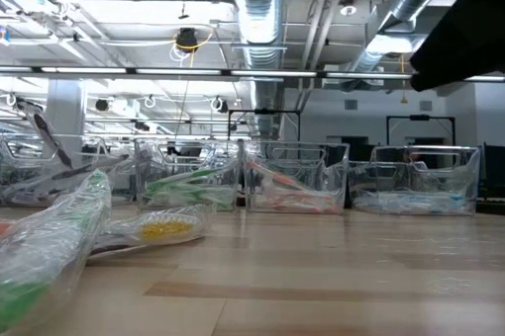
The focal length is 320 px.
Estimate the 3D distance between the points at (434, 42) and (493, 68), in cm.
8.9
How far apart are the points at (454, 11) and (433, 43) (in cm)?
2.2
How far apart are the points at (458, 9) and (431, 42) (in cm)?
2.4
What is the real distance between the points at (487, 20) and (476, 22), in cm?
0.6
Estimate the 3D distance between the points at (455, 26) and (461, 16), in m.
0.007
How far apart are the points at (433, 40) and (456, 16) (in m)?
0.019
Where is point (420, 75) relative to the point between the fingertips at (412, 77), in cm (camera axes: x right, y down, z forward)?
1.5, -0.6, 1.9
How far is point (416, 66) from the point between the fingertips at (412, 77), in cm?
2.8
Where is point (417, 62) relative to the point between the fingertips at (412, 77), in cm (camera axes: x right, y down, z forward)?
-0.9, -0.4, -2.7
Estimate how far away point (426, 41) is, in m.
0.223
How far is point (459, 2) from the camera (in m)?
0.208
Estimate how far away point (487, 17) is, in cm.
20.4
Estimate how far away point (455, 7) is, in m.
0.210
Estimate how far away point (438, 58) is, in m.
0.219
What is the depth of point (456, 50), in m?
0.212
